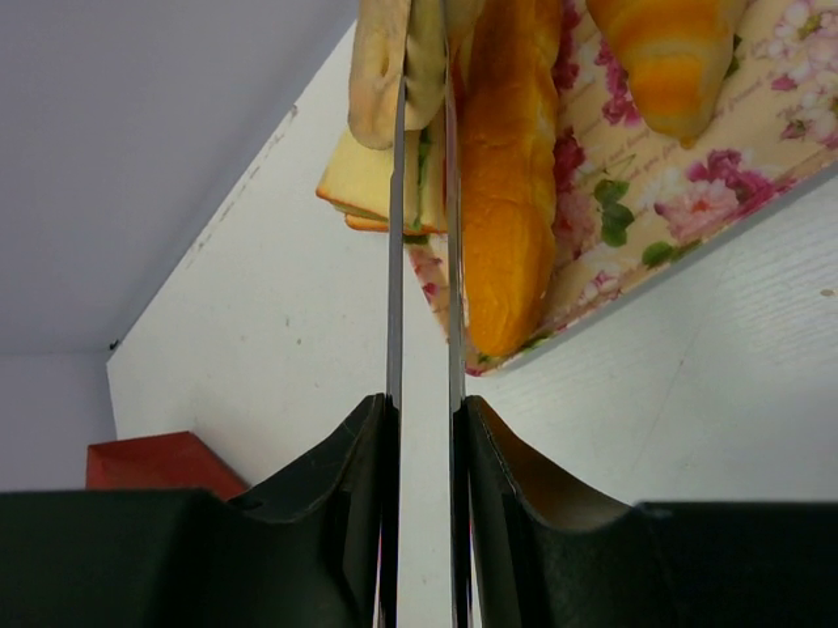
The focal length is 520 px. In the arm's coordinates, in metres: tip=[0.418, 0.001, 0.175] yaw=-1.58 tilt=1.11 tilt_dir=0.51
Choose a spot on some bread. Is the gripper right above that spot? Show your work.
Bread: pixel (671, 45)
Going straight down, the gripper lands at: (645, 360)
Offset right in the picture ≈ 0.028 m
Offset up in the picture ≈ 0.139 m
Picture right, in the arm's axes = (cos(yaw), sin(yaw)) = (cos(-1.58), sin(-1.58)) = (-0.009, -1.000)
Picture up, in the arm's axes = (-sin(yaw), cos(yaw)) = (1.000, -0.009)
Move = offset right × picture right + offset up × picture up = 0.028 × (-0.009, -1.000) + 0.139 × (1.000, -0.009) = (0.139, -0.029) m
New position = tip + move = (0.418, 0.001) + (0.139, -0.029) = (0.557, -0.028) m
Distance to move = √(0.139² + (-0.029)²) = 0.142 m
Lined up (within 0.02 m)? 0.142 ≥ 0.02, so no
